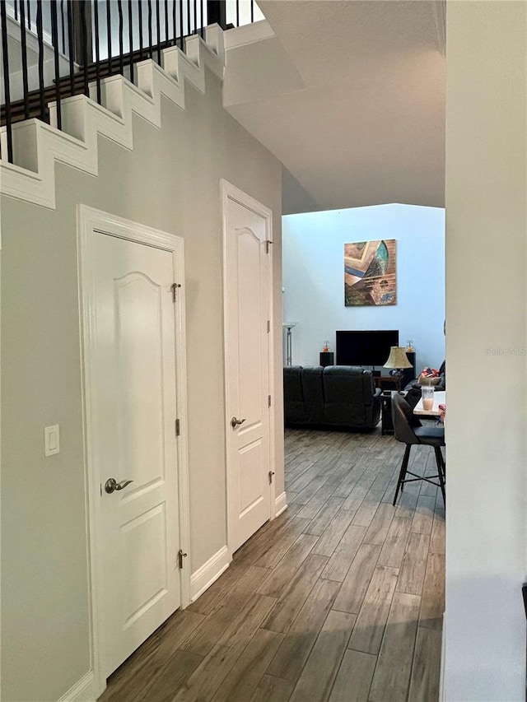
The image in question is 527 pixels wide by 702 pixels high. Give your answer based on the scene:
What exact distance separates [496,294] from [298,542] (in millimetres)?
2633

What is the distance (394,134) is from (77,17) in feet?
7.21

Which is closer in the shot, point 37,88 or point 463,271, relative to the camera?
point 463,271

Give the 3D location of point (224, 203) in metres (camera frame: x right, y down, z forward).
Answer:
(-0.25, -0.93, 3.00)

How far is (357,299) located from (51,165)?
8.93 metres

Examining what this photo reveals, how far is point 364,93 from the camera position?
266 centimetres

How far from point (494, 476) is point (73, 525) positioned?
1532 mm

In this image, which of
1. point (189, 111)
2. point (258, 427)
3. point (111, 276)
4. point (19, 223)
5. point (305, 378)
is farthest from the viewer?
point (305, 378)

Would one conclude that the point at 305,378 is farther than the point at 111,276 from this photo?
Yes

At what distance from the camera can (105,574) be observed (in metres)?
2.04

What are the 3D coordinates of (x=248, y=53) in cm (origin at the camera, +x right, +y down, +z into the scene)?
(-9, -179, 286)

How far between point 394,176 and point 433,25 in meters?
2.02

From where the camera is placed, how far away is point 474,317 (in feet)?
4.45

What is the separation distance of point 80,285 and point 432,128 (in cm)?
255

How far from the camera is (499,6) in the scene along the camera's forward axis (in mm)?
1297

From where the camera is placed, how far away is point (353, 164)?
3.76 metres

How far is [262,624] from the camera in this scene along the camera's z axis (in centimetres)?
249

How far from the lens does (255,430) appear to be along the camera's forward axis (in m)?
3.54

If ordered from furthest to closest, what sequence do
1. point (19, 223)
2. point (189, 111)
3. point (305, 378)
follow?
point (305, 378) > point (189, 111) > point (19, 223)

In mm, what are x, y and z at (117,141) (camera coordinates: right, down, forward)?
(-640, -919, 2072)

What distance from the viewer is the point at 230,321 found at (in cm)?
313

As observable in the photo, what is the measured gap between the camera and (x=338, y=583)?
9.44 feet

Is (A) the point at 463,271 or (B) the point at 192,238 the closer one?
(A) the point at 463,271
